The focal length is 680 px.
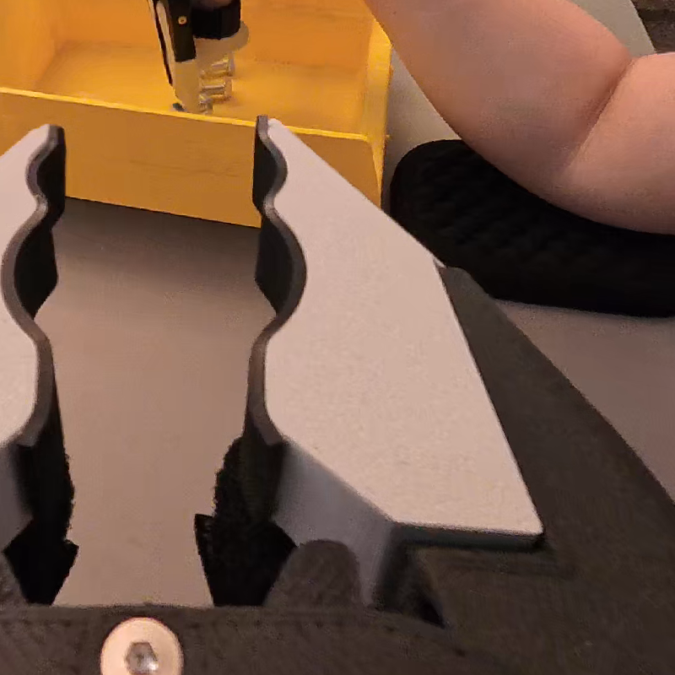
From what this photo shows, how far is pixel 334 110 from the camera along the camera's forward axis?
1.713ft

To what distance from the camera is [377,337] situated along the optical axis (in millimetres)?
88

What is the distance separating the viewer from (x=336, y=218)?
10.4cm

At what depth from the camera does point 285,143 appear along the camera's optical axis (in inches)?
4.68

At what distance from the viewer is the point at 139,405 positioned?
375mm

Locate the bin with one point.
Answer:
(2, 124)

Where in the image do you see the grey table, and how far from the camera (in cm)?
(143,387), 38.0 cm

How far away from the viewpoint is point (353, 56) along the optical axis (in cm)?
54.4

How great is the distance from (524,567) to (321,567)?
0.059 feet

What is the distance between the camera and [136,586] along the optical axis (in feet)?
1.082

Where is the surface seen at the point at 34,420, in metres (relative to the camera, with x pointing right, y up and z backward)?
(-0.032, -0.009, -0.071)

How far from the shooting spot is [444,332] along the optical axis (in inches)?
3.57

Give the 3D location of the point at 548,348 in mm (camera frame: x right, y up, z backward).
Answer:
(113, 0, -437)
